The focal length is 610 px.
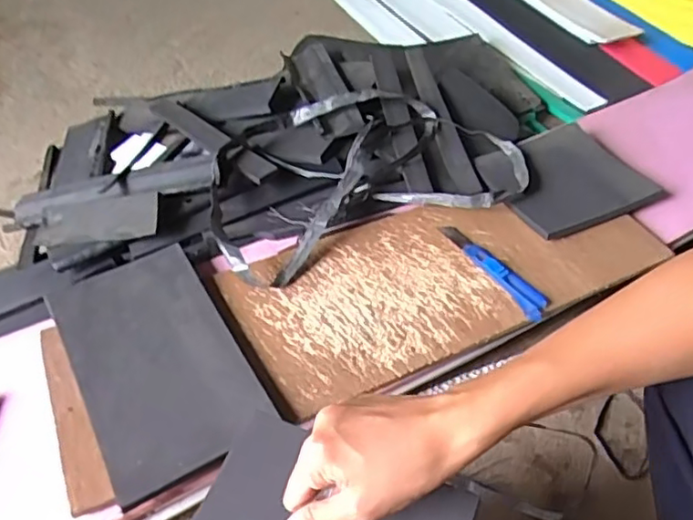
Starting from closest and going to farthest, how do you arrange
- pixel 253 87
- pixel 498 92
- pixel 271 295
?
pixel 271 295 → pixel 253 87 → pixel 498 92

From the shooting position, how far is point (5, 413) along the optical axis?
0.644m

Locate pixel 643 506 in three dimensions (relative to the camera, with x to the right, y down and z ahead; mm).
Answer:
(294, 245, 582)

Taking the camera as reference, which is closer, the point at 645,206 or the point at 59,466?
the point at 59,466

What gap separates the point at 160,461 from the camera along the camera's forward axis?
1.842 feet

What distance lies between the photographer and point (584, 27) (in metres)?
1.144

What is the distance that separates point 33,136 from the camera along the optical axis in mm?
1033

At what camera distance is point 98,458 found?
580mm

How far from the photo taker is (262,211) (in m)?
0.788

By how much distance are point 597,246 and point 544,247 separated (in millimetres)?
66

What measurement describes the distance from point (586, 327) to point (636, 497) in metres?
0.381

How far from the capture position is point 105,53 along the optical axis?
1192 millimetres

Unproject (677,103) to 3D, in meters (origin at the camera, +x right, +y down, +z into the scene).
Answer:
(0.532, -0.251, 0.946)

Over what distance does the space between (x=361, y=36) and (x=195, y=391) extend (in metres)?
0.860

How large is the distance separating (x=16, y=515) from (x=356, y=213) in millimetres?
485

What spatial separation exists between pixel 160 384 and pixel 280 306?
15.3 cm

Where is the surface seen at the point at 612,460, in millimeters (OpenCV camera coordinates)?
(284, 214, 630)

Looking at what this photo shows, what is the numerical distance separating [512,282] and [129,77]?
807 mm

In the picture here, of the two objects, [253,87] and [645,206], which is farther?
[253,87]

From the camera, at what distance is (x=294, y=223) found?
2.572 feet

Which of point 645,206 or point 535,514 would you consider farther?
point 645,206

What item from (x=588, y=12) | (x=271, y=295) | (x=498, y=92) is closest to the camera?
(x=271, y=295)

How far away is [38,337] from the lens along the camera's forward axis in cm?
68.9
